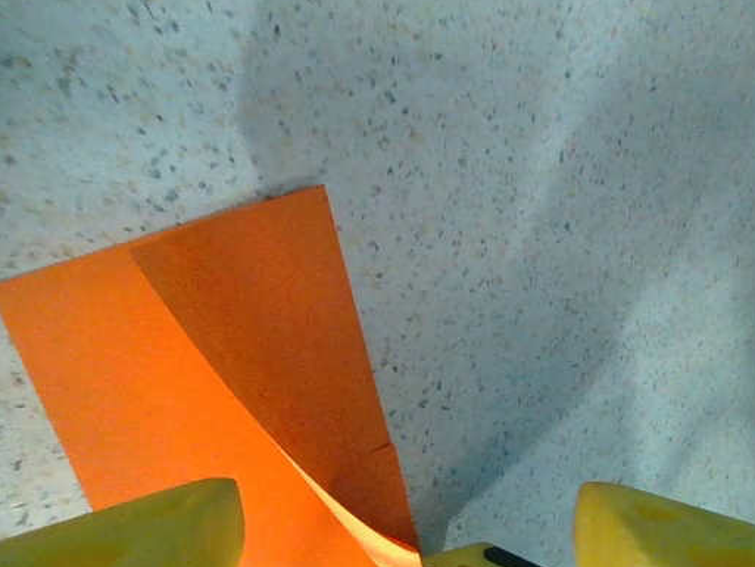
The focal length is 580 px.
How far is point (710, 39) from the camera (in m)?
0.336
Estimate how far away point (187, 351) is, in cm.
16.5
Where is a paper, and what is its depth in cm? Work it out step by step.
Position in the image: (193, 376)
Edge pixels: (78, 480), (377, 396)
Apparent span = √((377 - 78)² + (480 - 396)²) = 311 px
Actual span ≈ 9.7 cm
Distance from the camera = focal length × actual span / apparent span = 580 × 9.7 / 311 = 18.1 cm
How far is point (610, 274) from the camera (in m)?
0.294
